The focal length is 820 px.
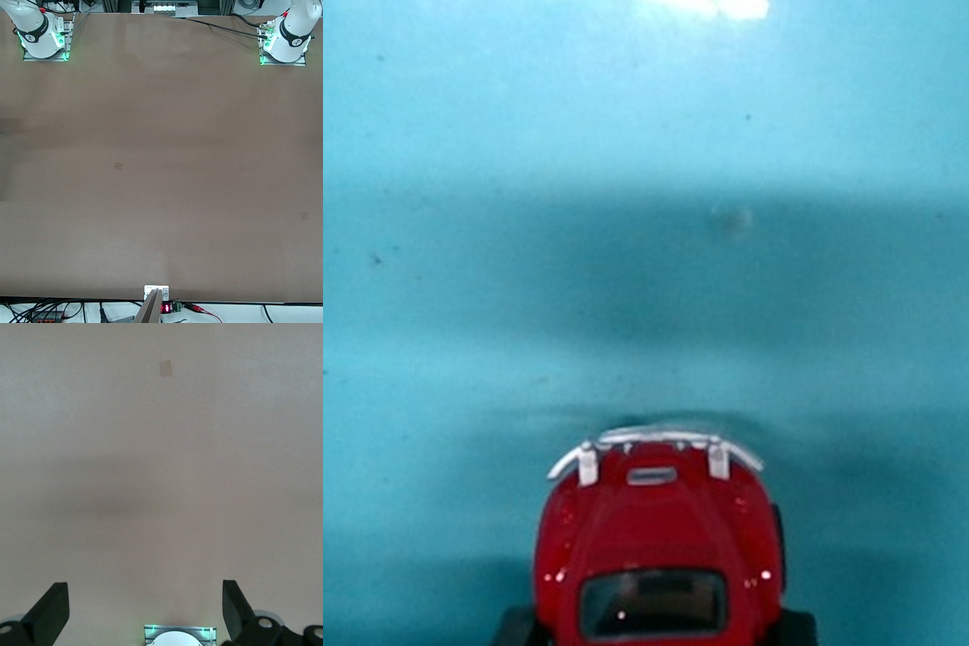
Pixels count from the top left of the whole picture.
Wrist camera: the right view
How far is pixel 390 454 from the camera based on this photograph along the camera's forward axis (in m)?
0.178

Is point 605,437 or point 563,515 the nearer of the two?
point 563,515

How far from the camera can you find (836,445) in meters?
0.175

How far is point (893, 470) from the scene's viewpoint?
0.177m

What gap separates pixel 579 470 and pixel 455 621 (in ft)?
0.225

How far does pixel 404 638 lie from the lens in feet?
0.626

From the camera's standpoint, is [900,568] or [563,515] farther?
[900,568]

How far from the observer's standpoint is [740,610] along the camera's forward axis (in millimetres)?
127

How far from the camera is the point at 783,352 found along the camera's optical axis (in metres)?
0.168

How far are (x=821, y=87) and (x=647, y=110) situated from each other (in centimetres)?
3.3

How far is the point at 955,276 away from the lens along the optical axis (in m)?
0.164

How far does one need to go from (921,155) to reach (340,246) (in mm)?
115

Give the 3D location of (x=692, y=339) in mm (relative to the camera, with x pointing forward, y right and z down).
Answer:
(167, 10, 4)

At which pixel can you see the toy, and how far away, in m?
[654, 552], 0.130 m

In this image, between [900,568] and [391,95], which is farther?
[900,568]

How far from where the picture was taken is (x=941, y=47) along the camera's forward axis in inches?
5.99

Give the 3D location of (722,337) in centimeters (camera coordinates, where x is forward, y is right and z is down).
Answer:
(16.7, 1.6, 0.3)

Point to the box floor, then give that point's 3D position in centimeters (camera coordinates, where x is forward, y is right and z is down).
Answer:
[673, 168], at (15.9, 0.6, -3.0)

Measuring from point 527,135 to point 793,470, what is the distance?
0.292 ft
